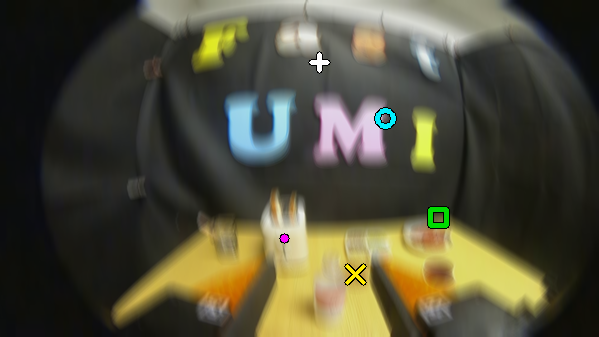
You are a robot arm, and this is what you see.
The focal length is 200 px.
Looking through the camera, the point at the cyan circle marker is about 0.850 m away.
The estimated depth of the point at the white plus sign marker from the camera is 0.806 m.
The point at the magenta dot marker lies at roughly 0.465 m from the camera.
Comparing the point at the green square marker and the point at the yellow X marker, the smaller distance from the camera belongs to the point at the yellow X marker.
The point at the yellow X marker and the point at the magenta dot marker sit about 0.218 m from each other.
